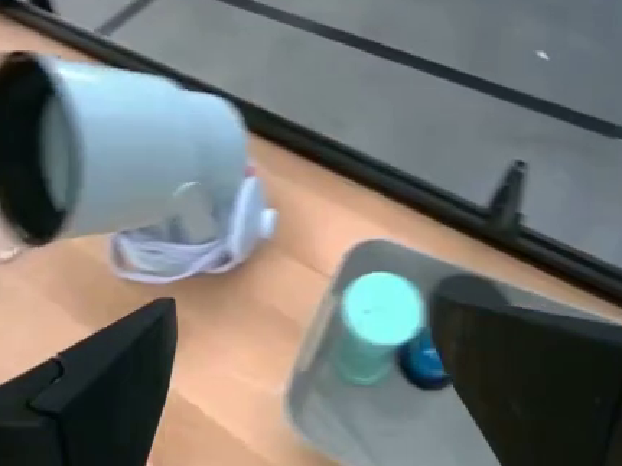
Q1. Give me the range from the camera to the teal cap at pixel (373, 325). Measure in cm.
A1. approximately 26.1 centimetres

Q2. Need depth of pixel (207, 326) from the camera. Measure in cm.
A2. approximately 36.1 centimetres

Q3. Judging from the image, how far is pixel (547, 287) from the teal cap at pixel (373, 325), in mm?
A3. approximately 203 millimetres

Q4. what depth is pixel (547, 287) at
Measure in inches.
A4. approximately 15.5 inches

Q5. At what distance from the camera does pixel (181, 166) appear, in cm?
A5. approximately 28.3 centimetres

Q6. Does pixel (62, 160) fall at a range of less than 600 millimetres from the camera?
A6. yep

